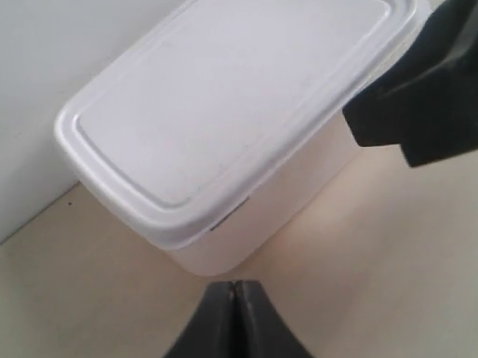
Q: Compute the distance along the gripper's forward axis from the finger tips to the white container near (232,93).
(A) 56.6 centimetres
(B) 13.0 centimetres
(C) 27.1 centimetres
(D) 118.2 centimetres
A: B
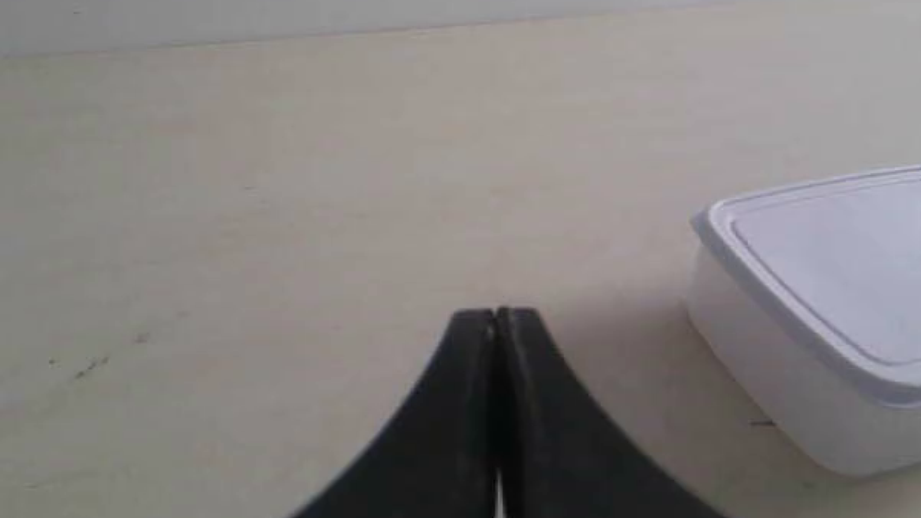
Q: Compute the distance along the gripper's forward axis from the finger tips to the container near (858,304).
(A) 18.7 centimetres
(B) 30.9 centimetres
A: A
